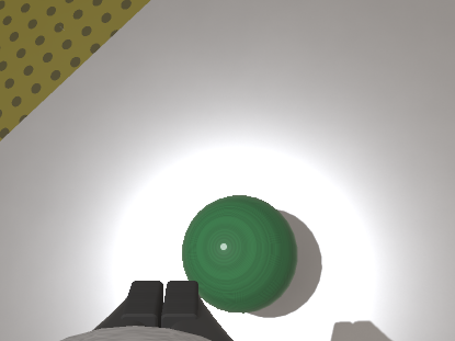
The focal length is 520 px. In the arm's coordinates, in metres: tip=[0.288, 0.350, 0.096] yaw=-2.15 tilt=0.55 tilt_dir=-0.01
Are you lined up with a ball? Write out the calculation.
Ball: pixel (239, 253)
Going straight down, the gripper lands at: (252, 311)
Offset right in the picture ≈ 0.001 m
Offset up in the picture ≈ 0.024 m
Picture right, in the arm's axes = (cos(yaw), sin(yaw)) = (cos(-2.15), sin(-2.15)) = (-0.547, -0.837)
Picture up, in the arm's axes = (-sin(yaw), cos(yaw)) = (0.837, -0.547)
Move = offset right × picture right + offset up × picture up = 0.001 × (-0.547, -0.837) + 0.024 × (0.837, -0.547) = (0.020, -0.014) m
Target = tip + move = (0.288, 0.350) + (0.020, -0.014) = (0.308, 0.336) m
Length of the move = √(0.020² + (-0.014)²) = 0.024 m
Lined up (within 0.02 m)? 0.024 ≥ 0.02, so no
